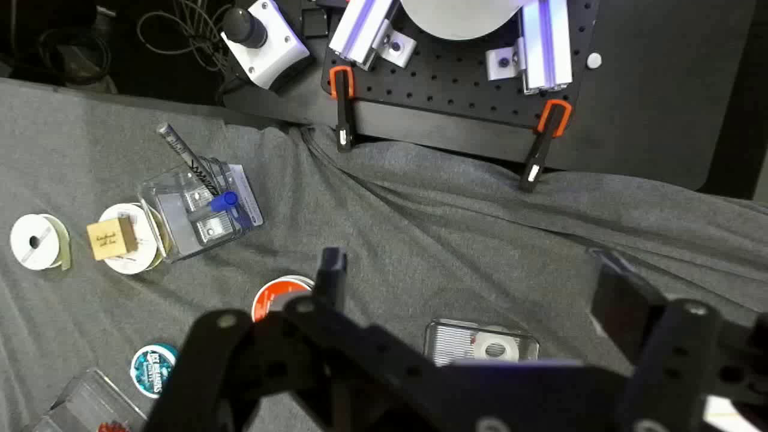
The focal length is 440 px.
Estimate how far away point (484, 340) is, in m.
0.56
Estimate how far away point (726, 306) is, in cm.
50.7
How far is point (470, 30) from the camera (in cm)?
49.3
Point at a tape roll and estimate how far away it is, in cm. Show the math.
Position in the image: (38, 231)
Edges: (39, 214), (40, 269)
Span in the image = sqrt((40 - 39)^2 + (269 - 214)^2) = 55 px
Actual span: about 8.1 cm
Distance from the camera = focal length * actual span / span in the image = 440 * 8.1 / 55 = 64.8 cm
